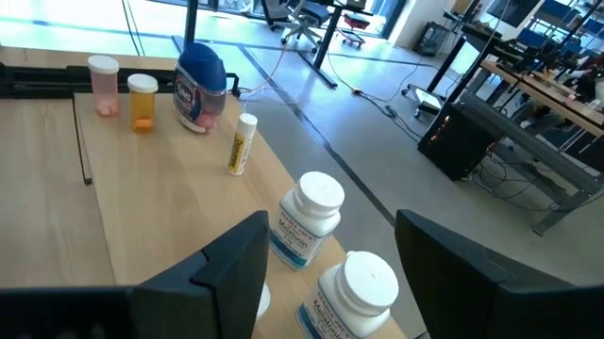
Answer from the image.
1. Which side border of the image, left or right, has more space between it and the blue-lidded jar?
Right
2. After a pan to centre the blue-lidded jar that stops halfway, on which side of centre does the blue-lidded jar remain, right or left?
Left
